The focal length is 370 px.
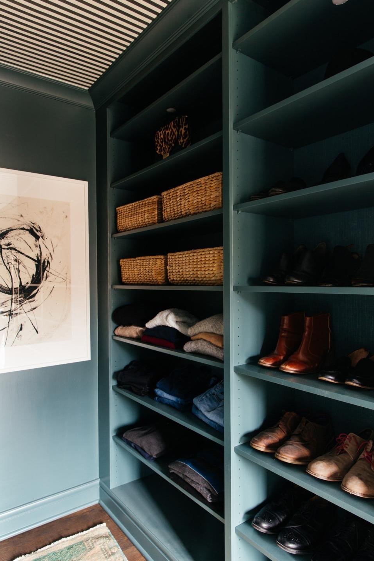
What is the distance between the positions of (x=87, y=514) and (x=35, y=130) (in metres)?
2.35

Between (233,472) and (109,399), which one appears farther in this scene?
(109,399)

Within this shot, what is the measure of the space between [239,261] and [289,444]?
2.24ft

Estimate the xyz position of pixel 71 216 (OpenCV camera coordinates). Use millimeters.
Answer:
(-725, -401, 2299)

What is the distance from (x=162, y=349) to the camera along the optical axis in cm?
185

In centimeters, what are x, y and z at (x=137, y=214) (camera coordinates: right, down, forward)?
(-28, -37, 206)

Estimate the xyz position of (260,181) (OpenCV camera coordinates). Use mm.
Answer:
(299, -401, 1481)

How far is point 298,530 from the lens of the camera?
4.16ft

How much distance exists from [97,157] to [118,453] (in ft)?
6.24

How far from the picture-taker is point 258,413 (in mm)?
1482

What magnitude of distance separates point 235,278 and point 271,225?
30cm

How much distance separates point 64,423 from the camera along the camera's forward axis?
7.46ft

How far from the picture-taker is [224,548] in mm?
1737

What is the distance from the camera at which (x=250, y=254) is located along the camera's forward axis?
57.2 inches

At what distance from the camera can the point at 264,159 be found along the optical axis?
4.92ft

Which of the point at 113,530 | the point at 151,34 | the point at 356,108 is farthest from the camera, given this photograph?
the point at 113,530

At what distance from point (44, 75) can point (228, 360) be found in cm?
198

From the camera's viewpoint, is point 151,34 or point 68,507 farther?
point 68,507

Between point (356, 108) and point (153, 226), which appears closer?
point (356, 108)

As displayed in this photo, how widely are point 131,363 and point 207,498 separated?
3.25ft

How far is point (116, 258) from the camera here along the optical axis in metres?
2.30

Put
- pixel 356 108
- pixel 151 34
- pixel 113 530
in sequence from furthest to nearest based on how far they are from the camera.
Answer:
pixel 113 530
pixel 151 34
pixel 356 108

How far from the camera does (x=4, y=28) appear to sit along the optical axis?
5.69 feet
